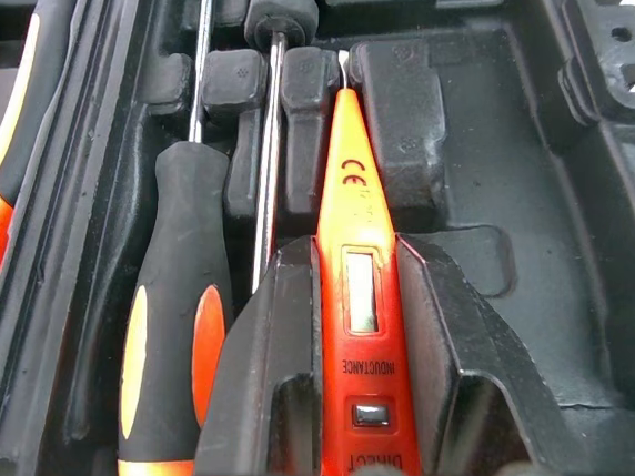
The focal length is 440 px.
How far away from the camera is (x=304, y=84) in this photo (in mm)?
115

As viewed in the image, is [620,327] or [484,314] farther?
[620,327]

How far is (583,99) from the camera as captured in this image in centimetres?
10.7

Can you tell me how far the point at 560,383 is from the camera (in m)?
0.100

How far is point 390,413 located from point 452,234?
55mm

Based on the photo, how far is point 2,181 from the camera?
11.3 cm

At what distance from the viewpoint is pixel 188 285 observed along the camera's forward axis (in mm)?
98

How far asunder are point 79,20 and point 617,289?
0.162 meters

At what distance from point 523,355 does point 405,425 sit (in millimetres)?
24

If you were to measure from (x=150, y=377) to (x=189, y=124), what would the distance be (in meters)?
0.069

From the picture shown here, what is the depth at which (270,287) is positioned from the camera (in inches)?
3.13

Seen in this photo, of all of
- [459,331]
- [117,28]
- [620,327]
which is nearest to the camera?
[459,331]

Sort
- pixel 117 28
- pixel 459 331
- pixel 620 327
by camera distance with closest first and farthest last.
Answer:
pixel 459 331 < pixel 620 327 < pixel 117 28

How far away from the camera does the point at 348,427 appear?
7.4 centimetres

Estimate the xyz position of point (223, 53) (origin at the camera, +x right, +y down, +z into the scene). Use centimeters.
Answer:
(-2.7, -5.3, 12.3)

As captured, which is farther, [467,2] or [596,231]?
[467,2]

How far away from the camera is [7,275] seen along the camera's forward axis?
99mm

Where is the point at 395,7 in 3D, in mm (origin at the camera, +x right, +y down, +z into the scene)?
(24, -72, 134)

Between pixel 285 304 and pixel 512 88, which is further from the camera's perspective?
pixel 512 88

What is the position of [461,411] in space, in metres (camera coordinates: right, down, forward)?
(0.020, 0.024, 0.061)

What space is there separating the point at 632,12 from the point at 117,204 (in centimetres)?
14.0

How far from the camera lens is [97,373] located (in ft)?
0.321

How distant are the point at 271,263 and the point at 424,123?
0.052 meters
